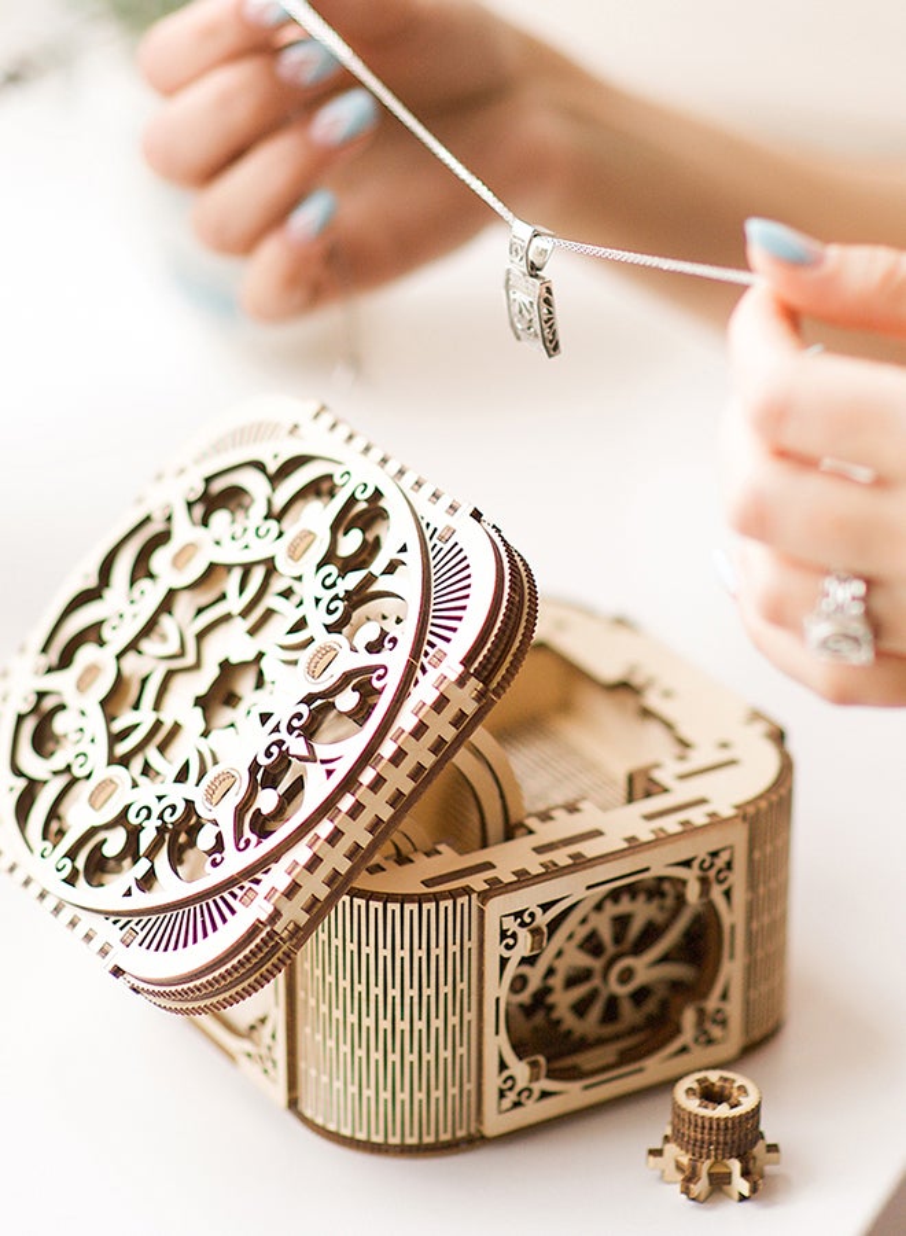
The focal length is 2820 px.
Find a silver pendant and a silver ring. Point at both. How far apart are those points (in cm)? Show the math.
Silver pendant: pixel (531, 289), depth ≈ 59.2 cm
Silver ring: pixel (840, 622), depth ≈ 55.9 cm
Offset in the image plane ≈ 9.2 cm
Depth offset = 59.2 - 55.9 = 3.3 cm
Total distance = √(offset in the image plane² + depth offset²) = √(9.2² + 3.3²) = 9.8 cm
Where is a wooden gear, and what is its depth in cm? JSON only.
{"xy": [714, 1137], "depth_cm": 60.5}
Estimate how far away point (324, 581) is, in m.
0.608
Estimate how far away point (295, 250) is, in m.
0.808
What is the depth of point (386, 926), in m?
0.595
